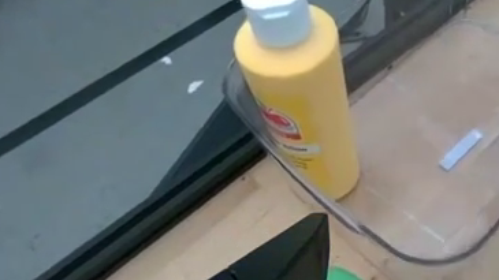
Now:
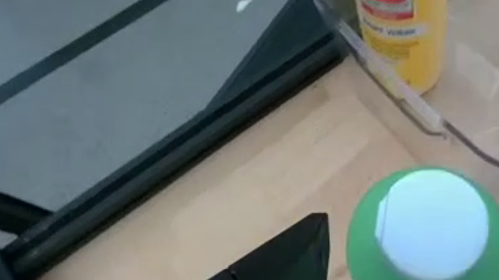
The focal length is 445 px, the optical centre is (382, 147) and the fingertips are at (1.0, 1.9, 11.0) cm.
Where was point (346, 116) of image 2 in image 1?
[274, 207]
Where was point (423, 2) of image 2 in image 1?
[307, 126]
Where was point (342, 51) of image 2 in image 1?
[267, 146]
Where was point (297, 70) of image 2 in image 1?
[225, 164]
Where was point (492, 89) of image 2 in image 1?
[415, 174]
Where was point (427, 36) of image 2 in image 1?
[320, 153]
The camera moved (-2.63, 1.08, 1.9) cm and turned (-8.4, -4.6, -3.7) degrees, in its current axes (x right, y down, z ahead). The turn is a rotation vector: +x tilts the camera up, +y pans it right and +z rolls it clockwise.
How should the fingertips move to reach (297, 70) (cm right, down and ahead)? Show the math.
In image 1: (225, 164)
Lens distortion: small
With the camera's turn undone = (225, 164) rotated by (8.4, 4.6, 3.7) degrees = (265, 90)
Shift in x = 265 - 297 = -32 px
Pixels from centre = 265 - 382 = -117 px
Depth = (focal length × move right - pixels from centre × move ahead) / shift = (445 × (-2.63) - (-117) × 1.9) / (-32) = (-1170.35 - (-222.3)) / (-32) = -948.05 / (-32) = 29.6 cm
Right of the camera = (x - centre x) × depth / focal length = (297 - 382) × 29.6 / 445 = -5.7 cm
Down from the camera = (y - centre y) × depth / focal length = (70 - 147) × 29.6 / 445 = -5.1 cm
Offset = (right, down, depth) - fingertips = (-5.7, -5.1, 29.6) - (1.0, 1.9, 11.0) = (-6.7, -7.0, 18.6) cm
Is that point where the fingertips would close? no
